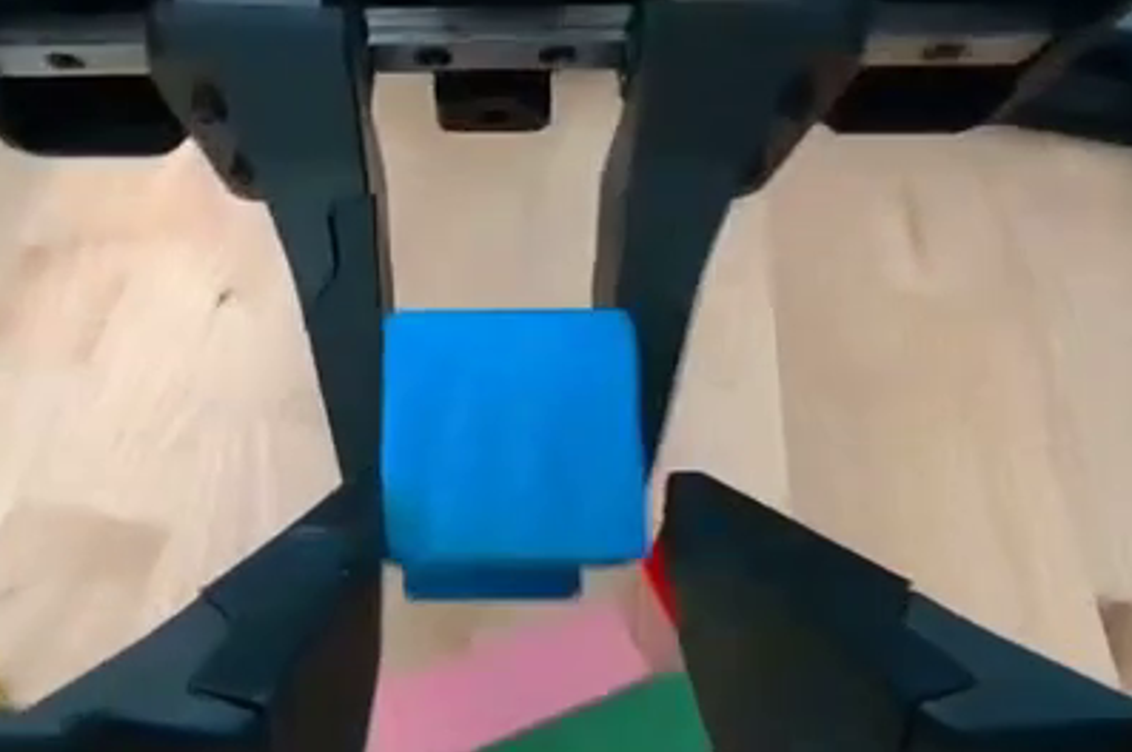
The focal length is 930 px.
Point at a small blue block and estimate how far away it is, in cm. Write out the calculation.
Position in the image: (511, 408)
Endpoints: (514, 311), (514, 596)
Apparent span = 596 − 311 = 285 px
True span ≈ 3.3 cm
Depth = focal length × true span / apparent span = 930 × 3.3 / 285 = 10.8 cm
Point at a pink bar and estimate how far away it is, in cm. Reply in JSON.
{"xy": [534, 673], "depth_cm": 24.1}
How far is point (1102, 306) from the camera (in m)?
0.36
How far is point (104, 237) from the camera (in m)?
0.34
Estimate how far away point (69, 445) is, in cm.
28.8
